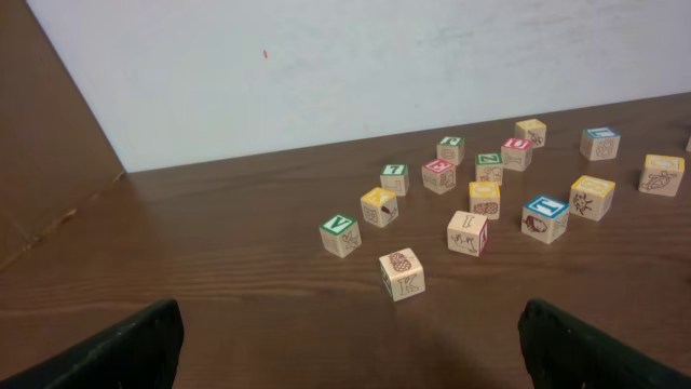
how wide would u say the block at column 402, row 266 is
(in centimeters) about 3.5 centimeters
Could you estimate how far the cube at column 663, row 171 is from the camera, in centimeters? about 34.6 centimeters
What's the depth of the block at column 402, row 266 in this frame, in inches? about 11.8 inches
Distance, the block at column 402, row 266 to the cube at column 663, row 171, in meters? about 0.285 meters
